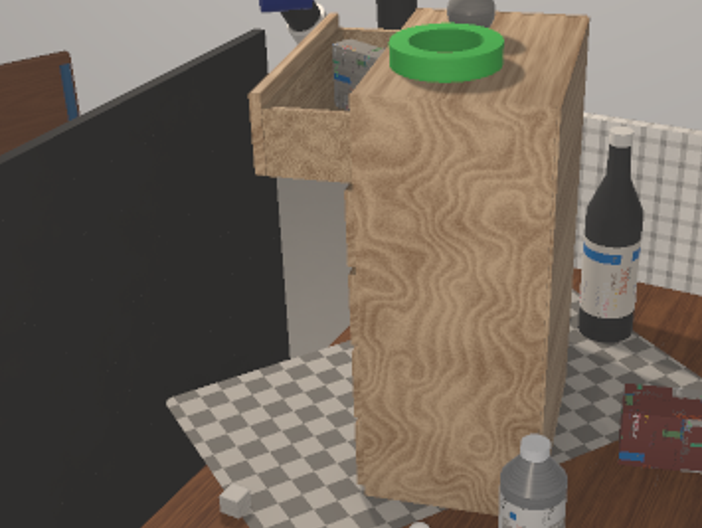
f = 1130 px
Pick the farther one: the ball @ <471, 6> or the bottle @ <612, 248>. The bottle.
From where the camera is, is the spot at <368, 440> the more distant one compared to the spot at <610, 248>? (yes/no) No.
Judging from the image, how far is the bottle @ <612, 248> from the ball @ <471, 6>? 0.46 metres.
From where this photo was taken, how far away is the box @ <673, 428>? 1.29 metres.
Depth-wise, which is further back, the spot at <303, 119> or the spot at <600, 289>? The spot at <600, 289>.
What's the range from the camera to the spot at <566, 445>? 1.37 metres.
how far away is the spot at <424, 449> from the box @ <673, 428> 0.29 metres.
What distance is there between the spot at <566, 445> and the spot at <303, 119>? 0.54 metres.
